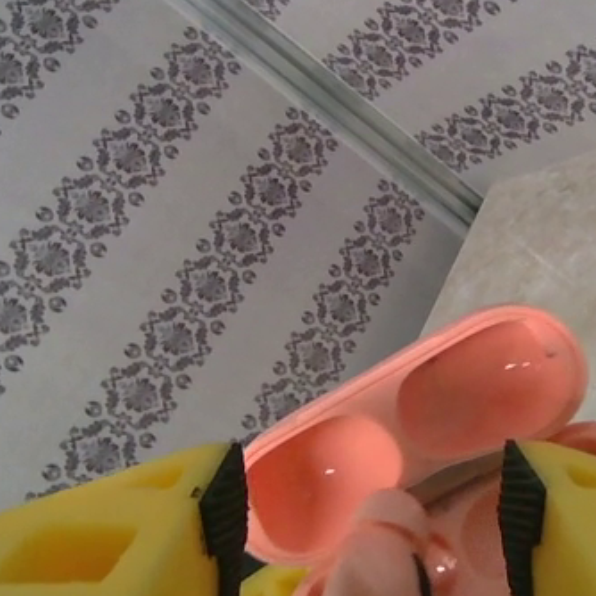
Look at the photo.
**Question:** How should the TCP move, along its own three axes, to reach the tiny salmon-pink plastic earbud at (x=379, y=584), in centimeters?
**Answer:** right: 0.0, then down: 1.3, then back: 0.6

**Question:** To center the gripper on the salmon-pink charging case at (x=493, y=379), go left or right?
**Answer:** right

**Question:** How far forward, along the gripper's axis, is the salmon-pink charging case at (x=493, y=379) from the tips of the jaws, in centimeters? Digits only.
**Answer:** 1.8

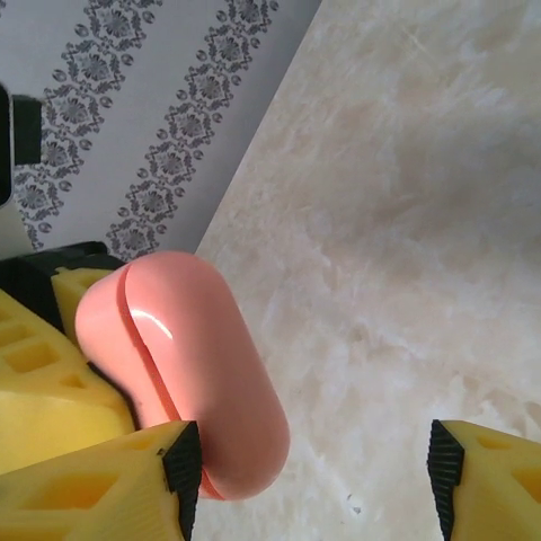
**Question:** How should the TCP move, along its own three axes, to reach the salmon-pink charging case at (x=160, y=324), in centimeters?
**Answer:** left: 3.1, then up: 2.5, then forward: 0.7

